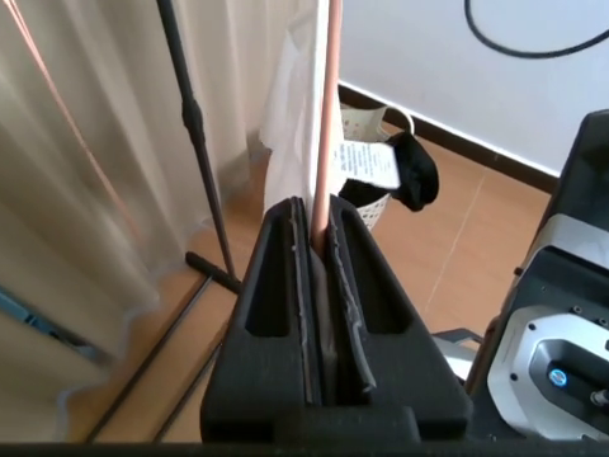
[request] How far is point [496, 378] to point [66, 60] in inches?
[reply] 29.4
[request] Does point [477, 298] sit beyond the 100 inches mark from the camera?
[reply] no
[request] Which has more distance from the camera: point [157, 42] or point [402, 43]?
[reply] point [402, 43]
[request] Could you figure out which of point [66, 60] and point [496, 378] is farther away?
[reply] point [66, 60]
[request] Tell me how far into the scene point [487, 211] sits, measured from the camera. (in inches)
[reply] 65.2
[request] Please compute the straight-line distance between point [402, 43] and point [157, 42]. (in inches)
[reply] 40.8
